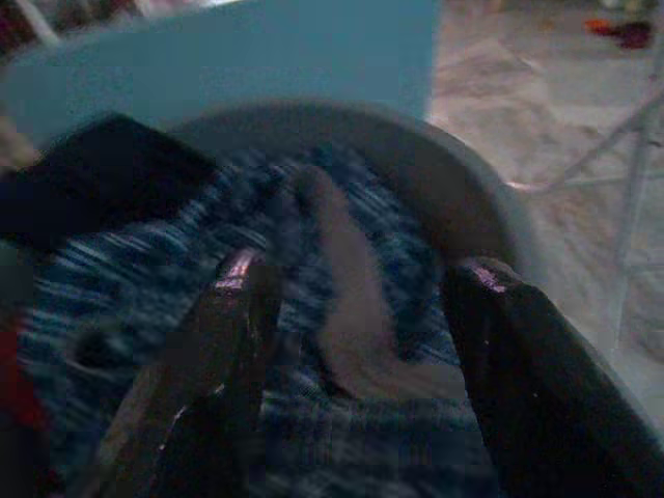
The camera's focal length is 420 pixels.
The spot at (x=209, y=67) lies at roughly 33.6 cm from the camera.
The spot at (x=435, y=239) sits 28.7 cm from the camera.
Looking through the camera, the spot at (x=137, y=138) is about 31.3 cm away.
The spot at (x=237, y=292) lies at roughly 7.6 cm from the camera.
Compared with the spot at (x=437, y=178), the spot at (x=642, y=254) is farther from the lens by 63.7 cm.
